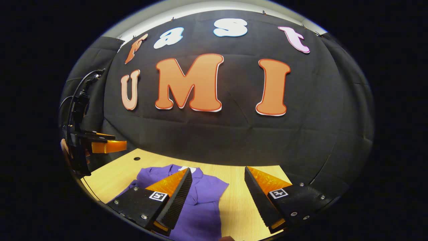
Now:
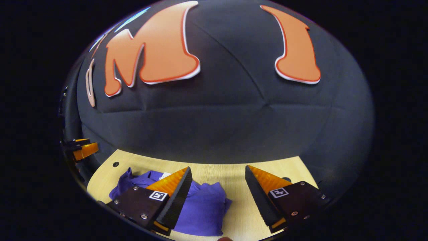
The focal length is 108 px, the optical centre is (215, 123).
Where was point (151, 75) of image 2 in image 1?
[196, 105]
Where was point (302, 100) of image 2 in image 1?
[271, 125]
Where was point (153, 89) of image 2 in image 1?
[195, 112]
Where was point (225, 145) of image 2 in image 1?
[227, 148]
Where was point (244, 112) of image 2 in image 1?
[238, 130]
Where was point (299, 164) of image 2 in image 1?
[278, 169]
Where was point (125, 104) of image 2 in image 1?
[171, 116]
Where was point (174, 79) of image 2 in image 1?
[208, 111]
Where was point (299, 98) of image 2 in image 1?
[268, 123]
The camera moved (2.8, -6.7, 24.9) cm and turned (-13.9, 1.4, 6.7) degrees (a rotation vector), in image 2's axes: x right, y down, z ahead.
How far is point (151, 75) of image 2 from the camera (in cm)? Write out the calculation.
Same point in image 1: (196, 105)
Lens distortion: too large to triangulate
Depth ~ 17.6 cm
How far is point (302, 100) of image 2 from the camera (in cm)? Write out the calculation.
Same point in image 1: (271, 125)
Lens distortion: too large to triangulate
Depth ~ 18.9 cm
